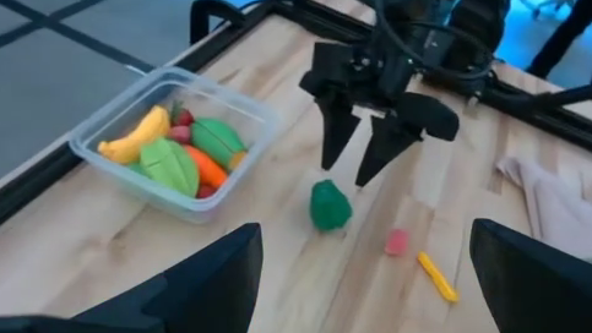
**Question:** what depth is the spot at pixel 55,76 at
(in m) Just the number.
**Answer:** 1.786

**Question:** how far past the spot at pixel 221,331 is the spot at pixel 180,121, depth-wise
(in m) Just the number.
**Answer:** 0.431

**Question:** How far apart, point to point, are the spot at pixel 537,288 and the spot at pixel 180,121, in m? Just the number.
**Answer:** 0.482

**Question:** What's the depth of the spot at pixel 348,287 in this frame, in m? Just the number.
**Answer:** 0.427

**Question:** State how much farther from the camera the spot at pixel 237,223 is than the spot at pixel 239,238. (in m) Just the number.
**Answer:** 0.364

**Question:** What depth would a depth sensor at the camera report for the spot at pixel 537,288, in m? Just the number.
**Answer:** 0.073

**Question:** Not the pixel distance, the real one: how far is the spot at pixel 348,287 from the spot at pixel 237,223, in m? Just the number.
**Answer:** 0.144

